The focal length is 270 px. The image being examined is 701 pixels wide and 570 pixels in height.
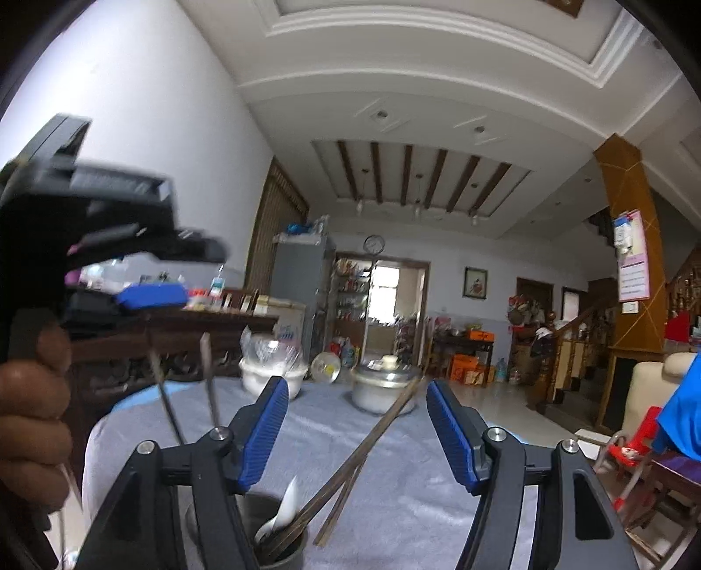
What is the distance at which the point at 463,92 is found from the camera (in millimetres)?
1522

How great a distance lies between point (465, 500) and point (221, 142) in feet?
8.438

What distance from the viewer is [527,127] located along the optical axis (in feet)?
5.445

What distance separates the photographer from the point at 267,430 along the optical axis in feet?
0.280

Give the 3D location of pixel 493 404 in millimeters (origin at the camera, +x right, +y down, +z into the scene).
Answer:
(1676, 1156, 2804)

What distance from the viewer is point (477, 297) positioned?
4609mm

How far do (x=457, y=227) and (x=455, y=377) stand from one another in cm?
264.1

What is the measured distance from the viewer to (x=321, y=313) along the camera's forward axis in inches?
138.91

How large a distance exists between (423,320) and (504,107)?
3736mm

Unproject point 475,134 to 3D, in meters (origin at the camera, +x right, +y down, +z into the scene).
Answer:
(1.172, -1.697, 2.031)

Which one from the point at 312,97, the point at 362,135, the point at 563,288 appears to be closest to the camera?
the point at 312,97

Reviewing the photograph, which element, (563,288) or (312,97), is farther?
(563,288)

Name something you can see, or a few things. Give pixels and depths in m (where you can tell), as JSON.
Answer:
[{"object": "dark utensil cup", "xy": [287, 555]}, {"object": "table", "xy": [438, 482], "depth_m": 0.328}, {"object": "dark carved sideboard", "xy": [167, 342], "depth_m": 0.528}, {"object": "white spoon", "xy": [285, 504]}, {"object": "metal lid", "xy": [384, 382], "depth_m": 0.618}]

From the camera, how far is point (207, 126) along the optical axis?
1525 mm

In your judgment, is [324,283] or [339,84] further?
[324,283]

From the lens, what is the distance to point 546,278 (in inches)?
172.67

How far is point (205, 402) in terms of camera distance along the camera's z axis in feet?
1.635

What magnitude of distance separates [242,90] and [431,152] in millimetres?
2138
